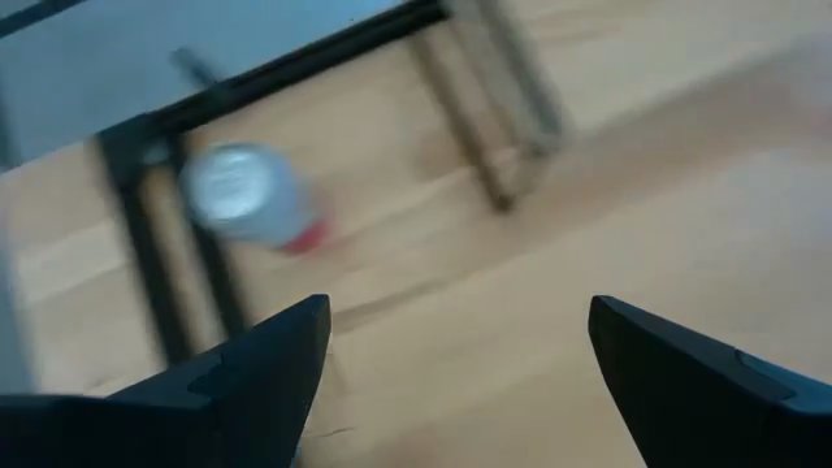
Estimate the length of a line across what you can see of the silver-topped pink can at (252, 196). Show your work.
True size ≈ 6.5 cm
Endpoints: (244, 241), (263, 146)
Size in pixels = √((263 - 244)² + (241 - 146)²) = 97 px
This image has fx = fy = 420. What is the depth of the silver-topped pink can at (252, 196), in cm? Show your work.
Distance = focal length · true size / size in pixels = 420 · 6.5 / 97 = 28.1 cm
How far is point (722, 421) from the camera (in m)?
0.063
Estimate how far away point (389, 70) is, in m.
0.408
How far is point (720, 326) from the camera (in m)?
0.348
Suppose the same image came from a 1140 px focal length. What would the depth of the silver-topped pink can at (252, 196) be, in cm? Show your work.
Distance = focal length · true size / size in pixels = 1140 · 6.5 / 97 = 76.4 cm
